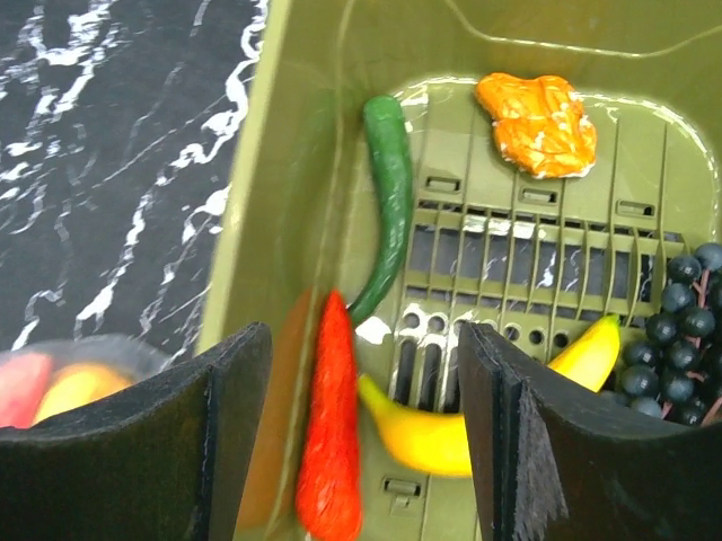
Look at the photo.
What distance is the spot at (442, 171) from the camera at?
The spot at (442, 171) sits about 324 mm away.
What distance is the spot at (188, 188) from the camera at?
The spot at (188, 188) sits about 363 mm away.
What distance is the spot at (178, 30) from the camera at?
The spot at (178, 30) sits about 385 mm away.
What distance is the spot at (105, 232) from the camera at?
The spot at (105, 232) sits about 364 mm away.
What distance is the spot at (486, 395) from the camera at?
The spot at (486, 395) sits about 105 mm away.
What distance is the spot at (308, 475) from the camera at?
The spot at (308, 475) sits about 270 mm away.
